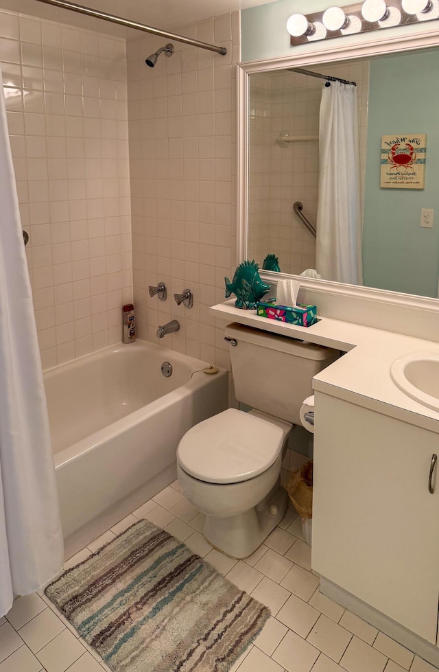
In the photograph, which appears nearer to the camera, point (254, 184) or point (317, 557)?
point (317, 557)

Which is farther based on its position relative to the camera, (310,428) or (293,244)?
(293,244)

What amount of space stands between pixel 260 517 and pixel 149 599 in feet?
1.80

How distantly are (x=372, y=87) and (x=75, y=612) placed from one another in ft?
6.63

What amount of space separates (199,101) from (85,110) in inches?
22.1

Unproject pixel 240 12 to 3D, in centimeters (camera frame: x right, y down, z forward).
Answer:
(8, -128, 202)

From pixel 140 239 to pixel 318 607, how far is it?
188cm

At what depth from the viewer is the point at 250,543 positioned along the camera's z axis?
6.38 feet

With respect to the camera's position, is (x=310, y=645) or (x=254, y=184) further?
(x=254, y=184)

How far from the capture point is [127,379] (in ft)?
9.18

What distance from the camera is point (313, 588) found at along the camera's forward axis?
70.7 inches

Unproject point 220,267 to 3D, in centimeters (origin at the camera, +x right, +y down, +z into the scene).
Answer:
(0, -32, 237)

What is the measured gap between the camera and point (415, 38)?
159 cm

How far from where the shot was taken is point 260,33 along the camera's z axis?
1980 millimetres

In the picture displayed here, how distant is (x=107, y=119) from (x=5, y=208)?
1.39 m

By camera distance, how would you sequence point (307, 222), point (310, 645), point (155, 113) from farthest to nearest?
point (155, 113)
point (307, 222)
point (310, 645)

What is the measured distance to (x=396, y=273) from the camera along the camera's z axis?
5.89ft

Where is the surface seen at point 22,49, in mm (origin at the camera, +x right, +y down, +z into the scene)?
(-818, -1193, 2129)

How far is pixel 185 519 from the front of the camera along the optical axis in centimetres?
213

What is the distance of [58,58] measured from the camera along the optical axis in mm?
2252

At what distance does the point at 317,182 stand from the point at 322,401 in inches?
36.2

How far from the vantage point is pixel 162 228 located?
2572 millimetres

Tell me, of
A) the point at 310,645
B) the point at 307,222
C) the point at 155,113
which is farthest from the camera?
the point at 155,113
